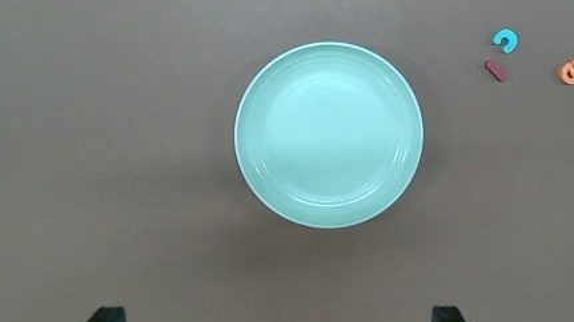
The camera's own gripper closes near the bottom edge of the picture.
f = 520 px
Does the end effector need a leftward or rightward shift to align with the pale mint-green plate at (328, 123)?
Confirmed: right.

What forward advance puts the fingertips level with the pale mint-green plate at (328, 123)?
Estimated 0.397 m.

